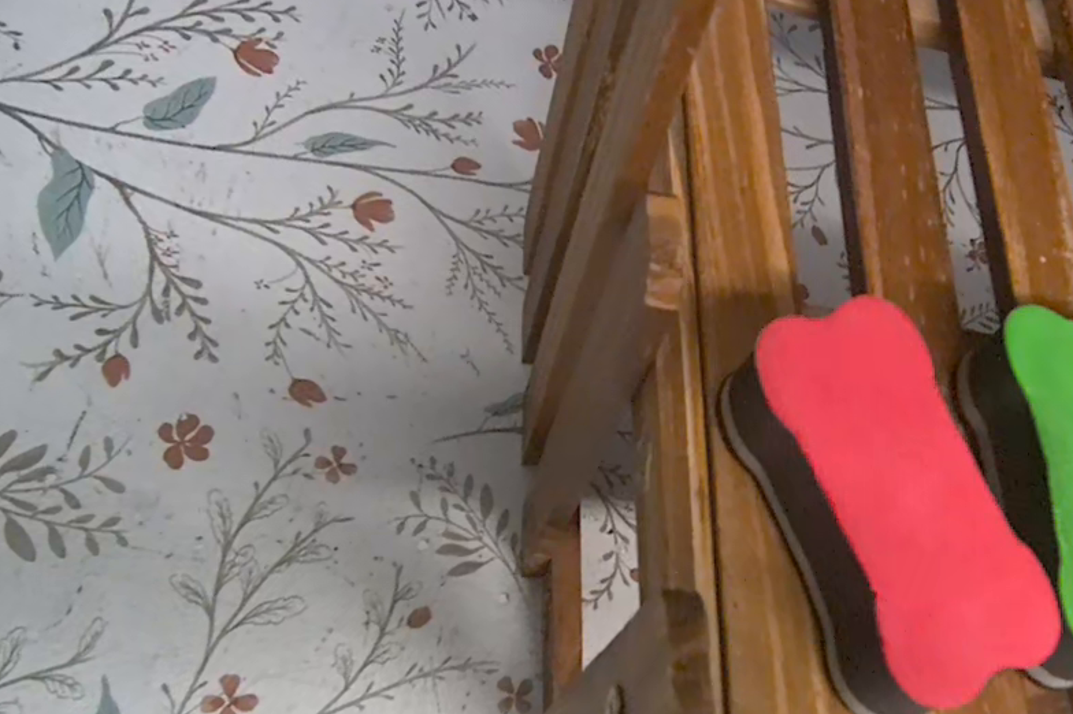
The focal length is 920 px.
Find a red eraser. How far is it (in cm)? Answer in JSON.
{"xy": [965, 598], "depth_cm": 15.4}
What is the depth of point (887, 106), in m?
0.223
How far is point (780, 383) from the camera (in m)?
0.164
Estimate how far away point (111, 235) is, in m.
0.309
